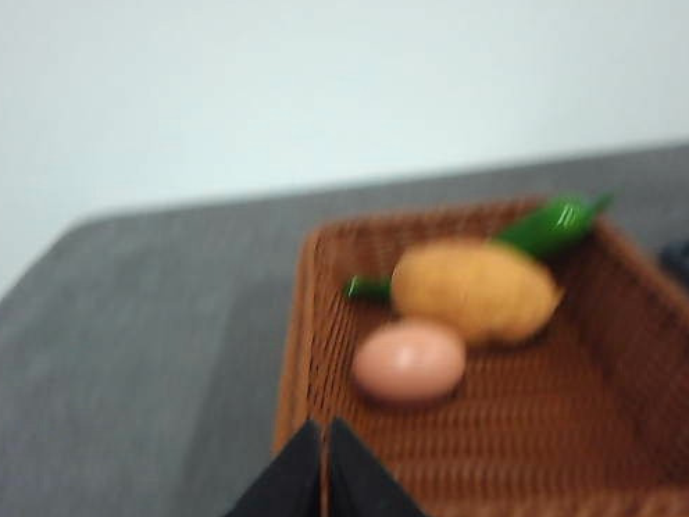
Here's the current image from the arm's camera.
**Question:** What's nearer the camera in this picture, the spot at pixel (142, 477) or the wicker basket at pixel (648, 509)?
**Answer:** The wicker basket at pixel (648, 509) is nearer.

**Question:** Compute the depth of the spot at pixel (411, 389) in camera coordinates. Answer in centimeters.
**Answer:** Its depth is about 31.6 cm.

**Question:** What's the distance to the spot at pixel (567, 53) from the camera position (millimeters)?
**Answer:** I'd say 703 mm.

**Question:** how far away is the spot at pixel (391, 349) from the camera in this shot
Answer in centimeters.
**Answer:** Maybe 32.1 cm.

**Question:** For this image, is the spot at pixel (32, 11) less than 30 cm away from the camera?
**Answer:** No.

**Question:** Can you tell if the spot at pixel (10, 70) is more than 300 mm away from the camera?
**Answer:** Yes.

